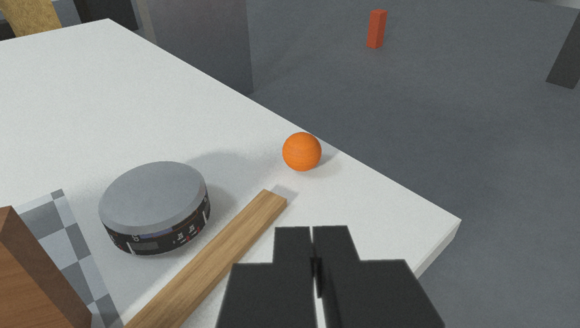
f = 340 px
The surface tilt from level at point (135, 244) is 90°.
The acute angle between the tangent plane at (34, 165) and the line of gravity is 90°.
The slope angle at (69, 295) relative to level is 90°.
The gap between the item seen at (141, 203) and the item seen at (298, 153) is 0.081 m.
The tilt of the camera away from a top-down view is 51°.
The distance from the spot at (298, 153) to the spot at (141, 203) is 0.143 m.
